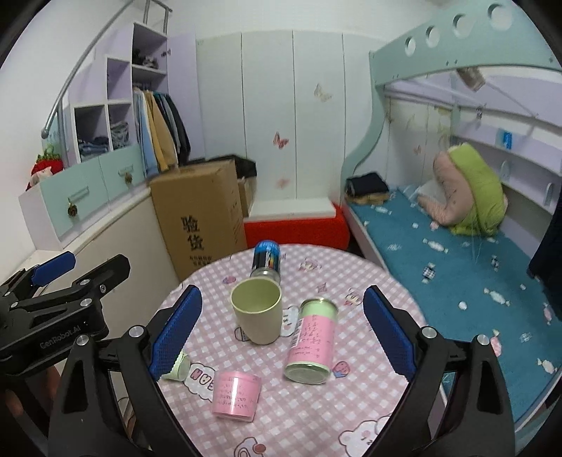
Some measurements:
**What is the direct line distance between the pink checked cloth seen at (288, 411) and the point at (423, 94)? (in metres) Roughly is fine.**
I can't answer that: there isn't a pink checked cloth in the photo.

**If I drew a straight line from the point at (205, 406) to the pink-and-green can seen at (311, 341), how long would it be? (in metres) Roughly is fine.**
Approx. 0.20 m.

